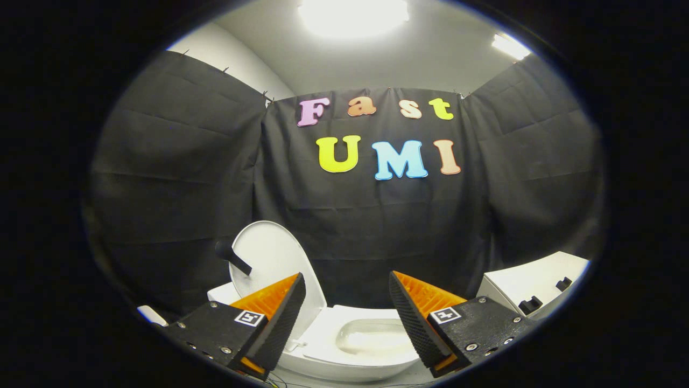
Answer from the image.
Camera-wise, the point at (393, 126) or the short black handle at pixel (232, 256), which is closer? The short black handle at pixel (232, 256).
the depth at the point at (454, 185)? ~43.2 inches.
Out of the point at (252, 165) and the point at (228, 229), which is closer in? The point at (228, 229).
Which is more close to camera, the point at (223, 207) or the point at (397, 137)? The point at (223, 207).
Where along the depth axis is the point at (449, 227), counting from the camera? ~42.6 inches.
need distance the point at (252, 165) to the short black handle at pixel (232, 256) ~40.3 inches.
